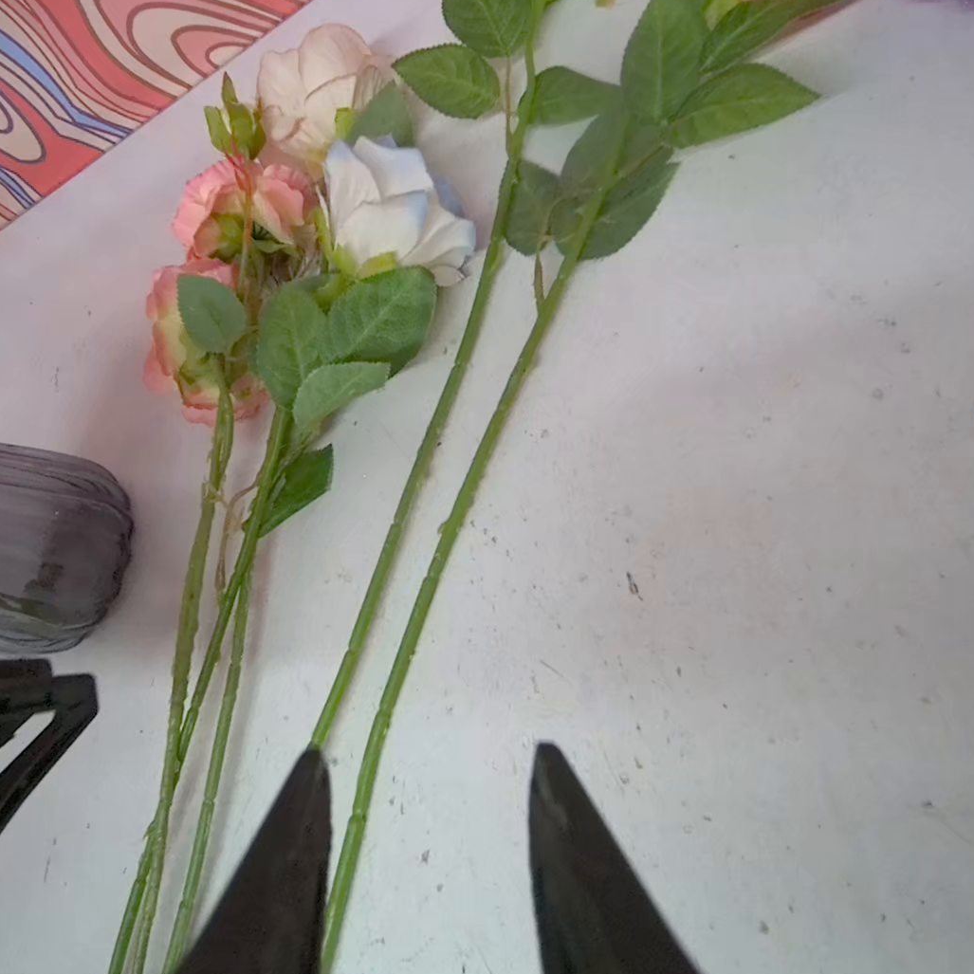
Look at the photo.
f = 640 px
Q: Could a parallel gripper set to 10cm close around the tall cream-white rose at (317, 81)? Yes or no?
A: yes
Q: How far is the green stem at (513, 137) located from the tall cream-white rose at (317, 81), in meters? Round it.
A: about 0.11m
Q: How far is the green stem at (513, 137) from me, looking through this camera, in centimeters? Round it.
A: about 30cm
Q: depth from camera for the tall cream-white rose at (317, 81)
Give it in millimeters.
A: about 327mm
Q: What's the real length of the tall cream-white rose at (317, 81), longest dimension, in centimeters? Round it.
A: about 7cm
